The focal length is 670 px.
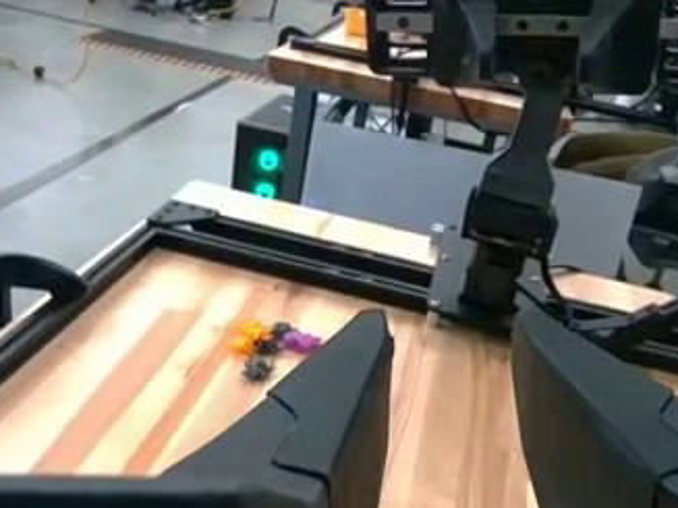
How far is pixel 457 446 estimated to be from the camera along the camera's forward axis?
0.542m

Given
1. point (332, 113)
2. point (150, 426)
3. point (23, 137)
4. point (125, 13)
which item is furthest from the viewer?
point (125, 13)

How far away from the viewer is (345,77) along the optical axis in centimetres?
168.7

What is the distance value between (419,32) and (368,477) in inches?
12.38

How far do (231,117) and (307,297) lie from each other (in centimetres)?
332.3

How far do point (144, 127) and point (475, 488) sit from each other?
3.340 metres

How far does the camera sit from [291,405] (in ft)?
0.240

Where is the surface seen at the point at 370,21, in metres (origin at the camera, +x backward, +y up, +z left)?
(-0.358, 0.126, -0.017)

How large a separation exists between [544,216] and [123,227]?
7.304 ft

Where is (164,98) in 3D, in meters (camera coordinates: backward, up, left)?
(-3.990, 0.911, 1.007)

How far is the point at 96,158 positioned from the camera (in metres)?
3.124

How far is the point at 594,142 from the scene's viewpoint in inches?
71.38

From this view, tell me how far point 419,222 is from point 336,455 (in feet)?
5.326

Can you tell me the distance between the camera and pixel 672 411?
6.9 cm

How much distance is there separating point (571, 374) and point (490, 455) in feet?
1.617

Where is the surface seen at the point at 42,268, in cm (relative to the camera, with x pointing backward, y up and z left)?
(-60.9, -1.2, 25.7)

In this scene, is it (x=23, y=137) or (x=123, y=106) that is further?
(x=123, y=106)

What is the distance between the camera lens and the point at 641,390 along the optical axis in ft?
0.241

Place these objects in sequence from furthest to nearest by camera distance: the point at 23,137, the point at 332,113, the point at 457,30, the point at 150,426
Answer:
the point at 23,137 > the point at 332,113 > the point at 150,426 > the point at 457,30

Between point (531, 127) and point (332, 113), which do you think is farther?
point (332, 113)

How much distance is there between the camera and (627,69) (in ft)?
1.014

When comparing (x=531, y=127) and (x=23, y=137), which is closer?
(x=531, y=127)

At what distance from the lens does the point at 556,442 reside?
0.274 ft
